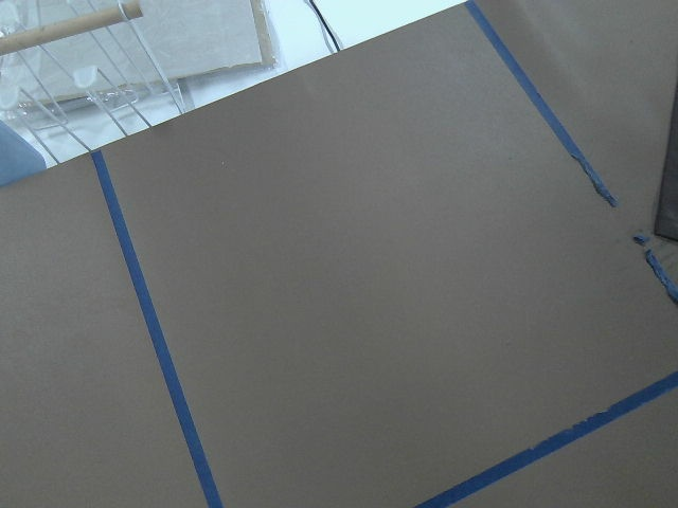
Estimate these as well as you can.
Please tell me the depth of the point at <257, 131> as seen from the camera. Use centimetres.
47.1 centimetres
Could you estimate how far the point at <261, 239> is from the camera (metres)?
0.437 metres
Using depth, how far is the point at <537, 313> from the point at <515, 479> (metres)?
0.130 metres
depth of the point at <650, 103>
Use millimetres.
464 millimetres
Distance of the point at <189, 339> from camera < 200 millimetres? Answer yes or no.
no
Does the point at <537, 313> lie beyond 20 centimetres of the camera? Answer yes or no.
yes
